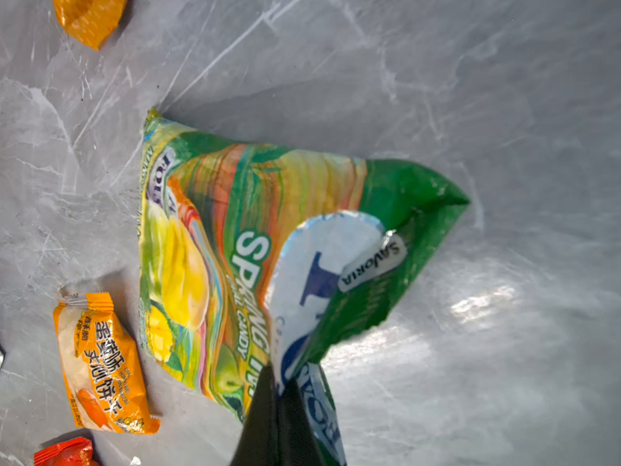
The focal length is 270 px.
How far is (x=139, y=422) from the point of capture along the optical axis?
6.70 inches

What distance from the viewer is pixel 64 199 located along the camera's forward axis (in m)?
0.17

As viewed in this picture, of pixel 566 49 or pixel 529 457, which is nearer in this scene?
pixel 566 49

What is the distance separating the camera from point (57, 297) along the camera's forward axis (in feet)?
0.62

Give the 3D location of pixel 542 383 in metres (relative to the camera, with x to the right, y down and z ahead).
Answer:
(0.094, 0.058, 0.126)

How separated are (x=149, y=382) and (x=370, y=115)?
0.21 m

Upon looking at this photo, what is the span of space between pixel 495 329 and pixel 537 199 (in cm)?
5.2

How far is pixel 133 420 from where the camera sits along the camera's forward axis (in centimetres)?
16.9

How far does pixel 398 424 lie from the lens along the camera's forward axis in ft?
0.47

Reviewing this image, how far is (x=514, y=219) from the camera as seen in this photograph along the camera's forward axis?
117 millimetres

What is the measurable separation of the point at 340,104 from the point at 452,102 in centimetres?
4.4

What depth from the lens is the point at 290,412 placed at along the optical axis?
7.1 cm

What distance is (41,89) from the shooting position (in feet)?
0.52

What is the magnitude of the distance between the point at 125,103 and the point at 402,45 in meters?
0.15

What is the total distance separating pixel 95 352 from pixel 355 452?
16.8cm

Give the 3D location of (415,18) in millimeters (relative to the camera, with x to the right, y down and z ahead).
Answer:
(41, -80, 110)

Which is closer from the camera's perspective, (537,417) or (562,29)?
(562,29)

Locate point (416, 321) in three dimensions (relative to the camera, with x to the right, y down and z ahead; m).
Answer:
(0.048, 0.038, 0.132)

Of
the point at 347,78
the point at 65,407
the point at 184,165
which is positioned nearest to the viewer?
the point at 184,165

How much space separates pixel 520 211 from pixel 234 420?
0.605 ft

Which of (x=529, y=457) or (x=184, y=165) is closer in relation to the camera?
(x=184, y=165)

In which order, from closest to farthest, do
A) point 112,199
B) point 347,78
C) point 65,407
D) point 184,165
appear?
1. point 184,165
2. point 347,78
3. point 112,199
4. point 65,407

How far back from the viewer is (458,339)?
0.13 m
